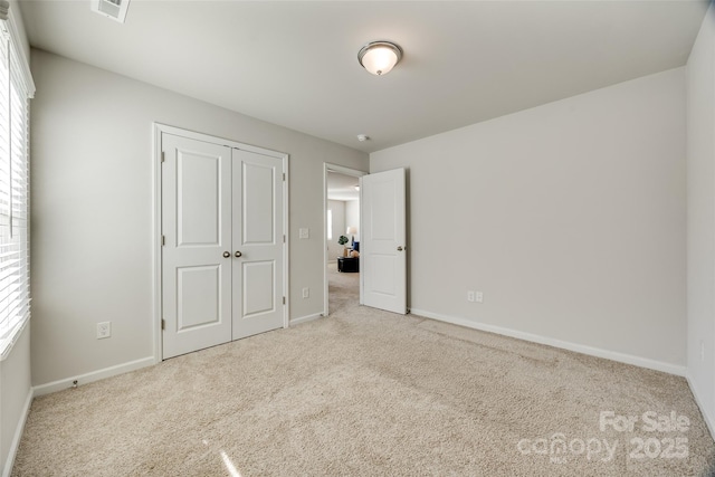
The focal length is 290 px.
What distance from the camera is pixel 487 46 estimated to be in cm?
197

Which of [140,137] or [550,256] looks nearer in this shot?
[140,137]

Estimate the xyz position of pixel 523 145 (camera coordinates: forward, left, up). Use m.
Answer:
(3.02, -1.73, 0.97)

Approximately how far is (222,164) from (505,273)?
3192mm

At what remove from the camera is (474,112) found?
3.05 metres

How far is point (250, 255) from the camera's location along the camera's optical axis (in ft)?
10.3

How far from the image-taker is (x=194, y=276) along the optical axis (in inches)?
108

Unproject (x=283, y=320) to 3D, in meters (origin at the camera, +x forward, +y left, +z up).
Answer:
(3.42, 0.88, -0.97)

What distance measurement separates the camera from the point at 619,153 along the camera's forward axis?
2479 mm

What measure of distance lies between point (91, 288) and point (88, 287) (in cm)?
2

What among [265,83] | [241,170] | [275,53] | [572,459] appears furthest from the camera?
[241,170]

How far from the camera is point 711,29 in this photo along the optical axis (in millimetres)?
1657

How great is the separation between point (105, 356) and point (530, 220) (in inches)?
156

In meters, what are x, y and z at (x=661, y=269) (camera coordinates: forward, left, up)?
(2.31, -2.43, -0.25)

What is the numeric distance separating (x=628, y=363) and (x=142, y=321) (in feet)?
13.5

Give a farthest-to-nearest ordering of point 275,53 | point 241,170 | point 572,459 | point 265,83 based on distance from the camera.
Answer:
point 241,170
point 265,83
point 275,53
point 572,459

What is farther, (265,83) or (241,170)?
(241,170)

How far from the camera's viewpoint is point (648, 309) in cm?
237

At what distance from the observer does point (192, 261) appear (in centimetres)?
272

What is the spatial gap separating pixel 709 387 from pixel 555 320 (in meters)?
1.17

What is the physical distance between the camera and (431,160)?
3.80 metres

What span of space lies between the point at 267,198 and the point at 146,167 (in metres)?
1.14
